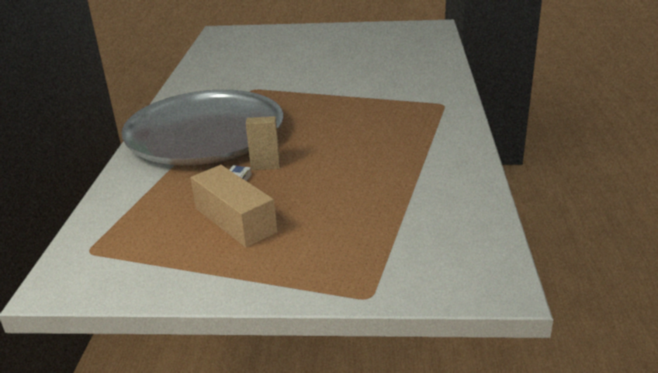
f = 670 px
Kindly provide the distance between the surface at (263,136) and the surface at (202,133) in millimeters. Approx. 186 mm.
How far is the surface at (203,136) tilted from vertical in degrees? Approx. 90°.
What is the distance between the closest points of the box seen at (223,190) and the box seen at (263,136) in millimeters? Approx. 78 mm.
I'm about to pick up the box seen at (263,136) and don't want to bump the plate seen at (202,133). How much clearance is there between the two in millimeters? Approx. 5 mm.
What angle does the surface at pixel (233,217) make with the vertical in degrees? Approx. 0°.
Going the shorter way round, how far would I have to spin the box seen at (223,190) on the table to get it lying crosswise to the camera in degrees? Approx. 50°.
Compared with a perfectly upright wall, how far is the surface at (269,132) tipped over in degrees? Approx. 0°.
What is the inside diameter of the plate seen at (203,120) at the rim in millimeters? Approx. 264 mm.
